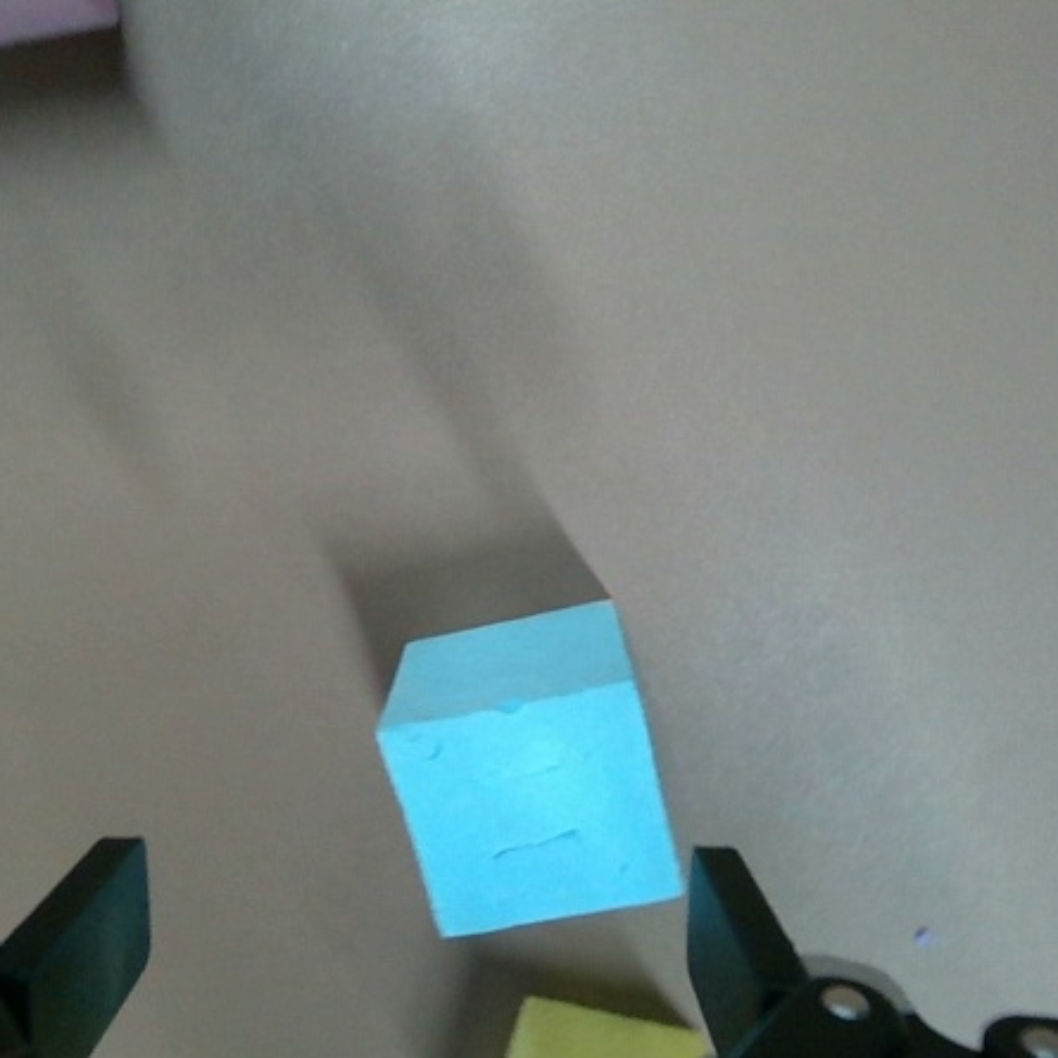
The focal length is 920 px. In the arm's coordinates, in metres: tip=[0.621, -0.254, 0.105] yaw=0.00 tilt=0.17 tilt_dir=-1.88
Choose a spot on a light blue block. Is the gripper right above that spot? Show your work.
Light blue block: pixel (519, 773)
Spot straight below the gripper: (445, 755)
Error right in the picture ~ 0.018 m
Error up in the picture ~ -0.004 m
Picture right, in the arm's axes = (cos(yaw), sin(yaw)) = (cos(0.00), sin(0.00)) = (1.000, 0.000)
Picture up, in the arm's axes = (-sin(yaw), cos(yaw)) = (0.000, 1.000)
Move = error right * picture right + error up * picture up = 0.018 * (1.000, 0.000) + (-0.004) * (0.000, 1.000) = (0.018, -0.004) m
New position = tip + move = (0.621, -0.254) + (0.018, -0.004) = (0.639, -0.258) m
Distance to move = sqrt(0.018**2 + (-0.004)**2) = 0.018 m
Lined up (within 0.02 m)? 0.018 < 0.02, so yes
